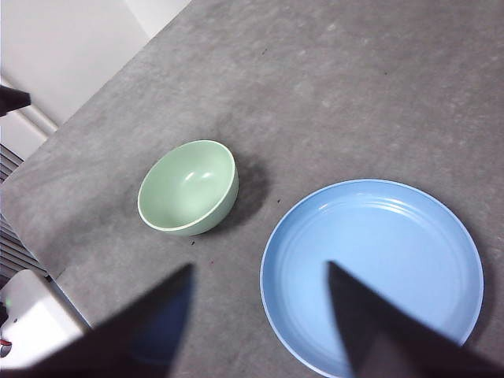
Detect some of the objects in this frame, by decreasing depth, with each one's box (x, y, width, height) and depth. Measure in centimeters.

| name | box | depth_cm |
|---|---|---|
| green bowl | [138, 140, 101, 95] | 51.3 |
| blue plate | [260, 180, 224, 197] | 35.8 |

